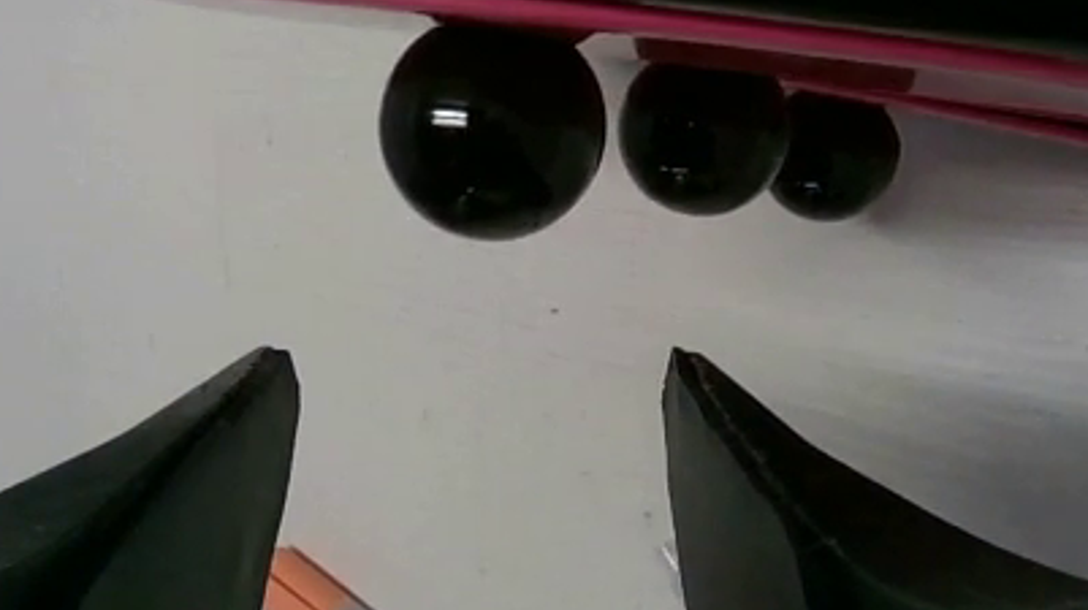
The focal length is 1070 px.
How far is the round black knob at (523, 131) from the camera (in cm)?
14.5
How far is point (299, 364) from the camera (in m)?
0.41
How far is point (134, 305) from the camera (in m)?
0.48
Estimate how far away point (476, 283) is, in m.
0.35
